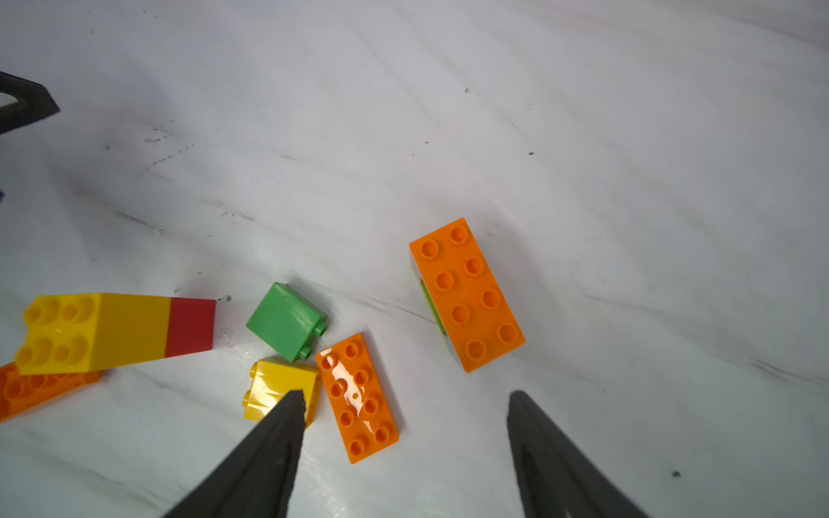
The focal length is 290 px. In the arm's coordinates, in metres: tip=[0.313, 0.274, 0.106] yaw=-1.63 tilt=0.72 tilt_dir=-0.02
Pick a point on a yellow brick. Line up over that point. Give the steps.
Yellow brick: at (93, 331)
Going straight down, the gripper lands at: (410, 371)
Gap right in the picture: about -0.139 m
Gap up in the picture: about 0.023 m
Picture right, in the arm's axes = (cos(yaw), sin(yaw)) = (cos(-1.63), sin(-1.63)) = (-0.059, -0.998)
Picture up, in the arm's axes = (-sin(yaw), cos(yaw)) = (0.998, -0.059)
Move = gap right * picture right + gap up * picture up = -0.139 * (-0.059, -0.998) + 0.023 * (0.998, -0.059) = (0.031, 0.137) m
New position = tip + move = (0.313, 0.274) + (0.031, 0.137) = (0.344, 0.411) m
Length of the move = sqrt(0.031^2 + 0.137^2) = 0.140 m
Already lined up (within 0.02 m)? 0.140 >= 0.02, so no
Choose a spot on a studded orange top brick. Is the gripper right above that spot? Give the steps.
Studded orange top brick: at (479, 322)
Going straight down, the gripper lands at: (410, 371)
Gap right in the picture: about 0.032 m
Gap up in the picture: about 0.029 m
Picture right, in the arm's axes = (cos(yaw), sin(yaw)) = (cos(-1.63), sin(-1.63)) = (-0.059, -0.998)
Picture up, in the arm's axes = (-sin(yaw), cos(yaw)) = (0.998, -0.059)
Move = gap right * picture right + gap up * picture up = 0.032 * (-0.059, -0.998) + 0.029 * (0.998, -0.059) = (0.027, -0.034) m
New position = tip + move = (0.313, 0.274) + (0.027, -0.034) = (0.340, 0.240) m
Length of the move = sqrt(0.027^2 + (-0.034)^2) = 0.043 m
Lined up (within 0.02 m)? 0.043 >= 0.02, so no
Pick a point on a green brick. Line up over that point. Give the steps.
Green brick: at (286, 320)
Going straight down, the gripper lands at: (410, 371)
Gap right in the picture: about -0.078 m
Gap up in the picture: about 0.029 m
Picture right, in the arm's axes = (cos(yaw), sin(yaw)) = (cos(-1.63), sin(-1.63)) = (-0.059, -0.998)
Picture up, in the arm's axes = (-sin(yaw), cos(yaw)) = (0.998, -0.059)
Move = gap right * picture right + gap up * picture up = -0.078 * (-0.059, -0.998) + 0.029 * (0.998, -0.059) = (0.034, 0.076) m
New position = tip + move = (0.313, 0.274) + (0.034, 0.076) = (0.347, 0.350) m
Length of the move = sqrt(0.034^2 + 0.076^2) = 0.083 m
Already lined up (within 0.02 m)? 0.083 >= 0.02, so no
